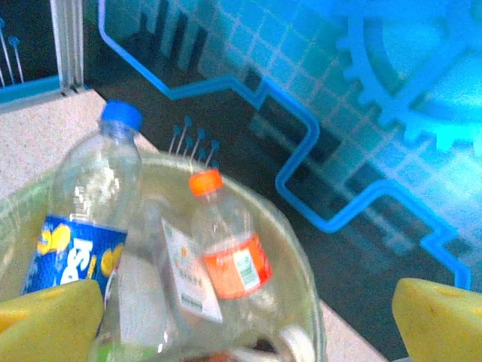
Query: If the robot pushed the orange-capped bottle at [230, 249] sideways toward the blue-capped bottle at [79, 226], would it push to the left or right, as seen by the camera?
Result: Left
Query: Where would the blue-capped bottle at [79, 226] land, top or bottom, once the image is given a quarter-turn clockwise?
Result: Top
